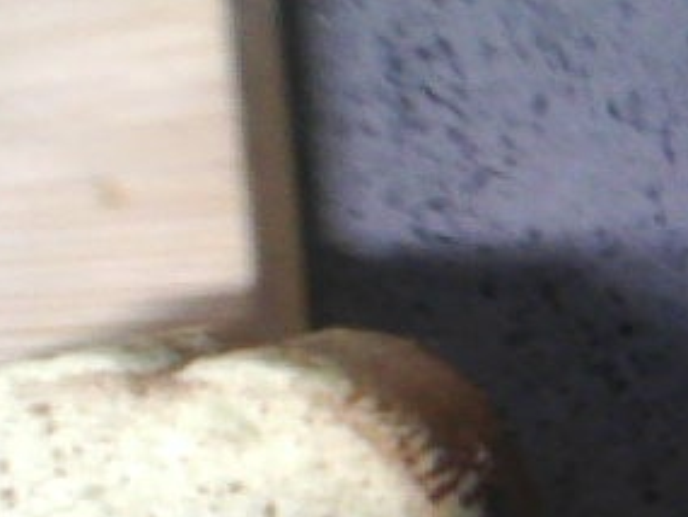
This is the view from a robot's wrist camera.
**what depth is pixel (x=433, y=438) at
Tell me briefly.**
Roughly 12.1 cm.

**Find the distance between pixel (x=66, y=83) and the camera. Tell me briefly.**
It's about 17.9 cm away.

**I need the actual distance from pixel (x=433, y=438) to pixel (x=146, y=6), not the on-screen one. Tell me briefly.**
About 8.3 cm.

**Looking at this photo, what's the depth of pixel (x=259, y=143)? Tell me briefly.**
Pixel (x=259, y=143) sits about 16.9 cm away.

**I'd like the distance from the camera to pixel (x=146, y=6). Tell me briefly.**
17.3 cm.

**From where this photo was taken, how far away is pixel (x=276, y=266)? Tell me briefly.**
Maybe 17.0 cm.

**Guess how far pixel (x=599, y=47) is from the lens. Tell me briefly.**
Its depth is about 16.5 cm.

